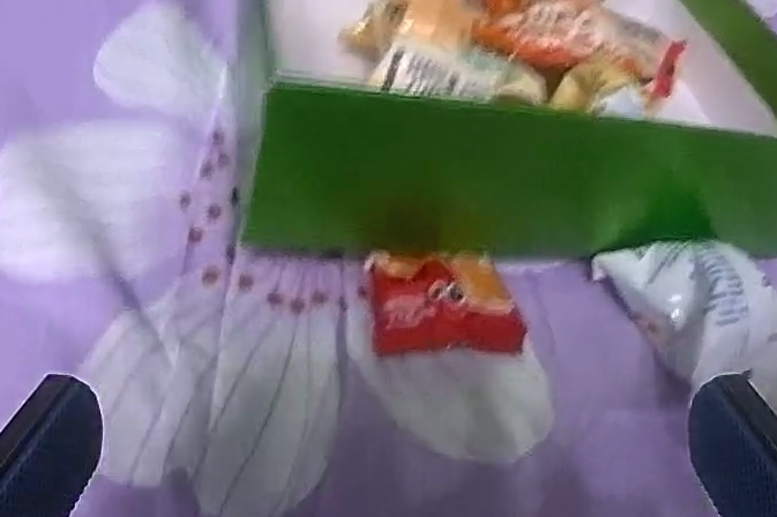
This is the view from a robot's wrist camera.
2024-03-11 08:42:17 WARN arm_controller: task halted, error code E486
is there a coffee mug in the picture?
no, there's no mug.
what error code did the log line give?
E486
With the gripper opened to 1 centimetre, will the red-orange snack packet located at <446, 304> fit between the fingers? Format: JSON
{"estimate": false}
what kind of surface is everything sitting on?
it's all on a purple cloth with a pattern of big white petals.
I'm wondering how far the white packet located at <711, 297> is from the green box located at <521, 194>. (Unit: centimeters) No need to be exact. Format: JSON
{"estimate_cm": 8}
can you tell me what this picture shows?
a green-sided box with snack packets in it sits on a purple and white floral cloth, with a red packet and a white packet lying outside it and dark gripper tips at the bottom corners.
